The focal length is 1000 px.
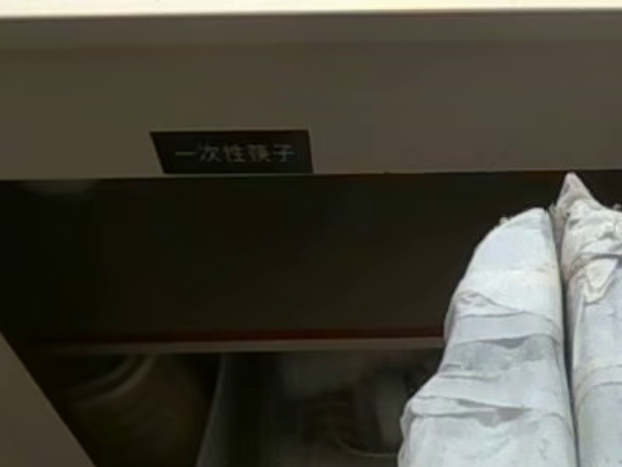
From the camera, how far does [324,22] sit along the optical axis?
0.372 m

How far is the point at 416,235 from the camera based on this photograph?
2.728ft

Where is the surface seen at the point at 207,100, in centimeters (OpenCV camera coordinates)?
(-4.0, -5.3, 42.3)

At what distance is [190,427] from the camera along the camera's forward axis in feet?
3.179

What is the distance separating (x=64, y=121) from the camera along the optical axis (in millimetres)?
437

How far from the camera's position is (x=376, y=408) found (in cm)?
95.0

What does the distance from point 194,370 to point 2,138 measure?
52.2 centimetres

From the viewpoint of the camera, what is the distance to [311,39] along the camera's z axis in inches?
14.97

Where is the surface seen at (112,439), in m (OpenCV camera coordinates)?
(-0.171, 0.184, 0.920)

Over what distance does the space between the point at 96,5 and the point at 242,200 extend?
1.578ft

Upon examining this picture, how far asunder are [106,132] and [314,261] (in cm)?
39.8

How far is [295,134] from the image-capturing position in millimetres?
439

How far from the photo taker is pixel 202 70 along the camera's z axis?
40.6 centimetres

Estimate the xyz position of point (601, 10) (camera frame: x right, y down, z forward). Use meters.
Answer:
(0.105, -0.081, 0.357)

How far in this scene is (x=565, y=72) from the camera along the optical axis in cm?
39.4
